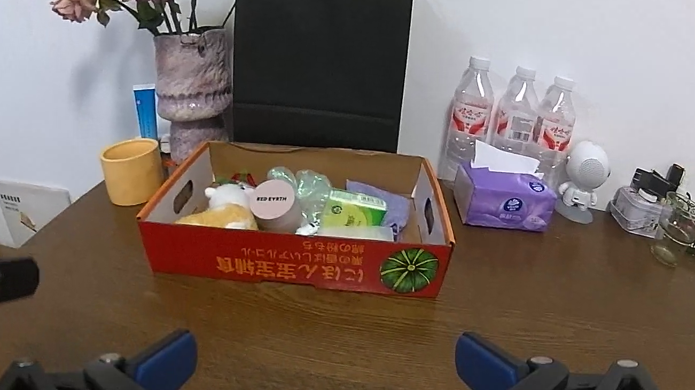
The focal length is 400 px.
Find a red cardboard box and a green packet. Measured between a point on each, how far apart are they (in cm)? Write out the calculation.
Red cardboard box: pixel (411, 265), depth ≈ 38.5 cm
Green packet: pixel (346, 208), depth ≈ 42.3 cm
Offset across the image ≈ 8.6 cm
Depth offset = 42.3 - 38.5 = 3.8 cm
Straight-line distance = √(offset across the image² + depth offset²) = √(8.6² + 3.8²) = 9.4 cm
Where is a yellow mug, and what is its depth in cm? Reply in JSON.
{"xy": [132, 169], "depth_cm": 52.0}
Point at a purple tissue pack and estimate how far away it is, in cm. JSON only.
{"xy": [491, 198], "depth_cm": 51.2}
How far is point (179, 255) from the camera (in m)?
0.405
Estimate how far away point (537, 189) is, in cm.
50.5
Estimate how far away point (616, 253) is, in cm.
50.2
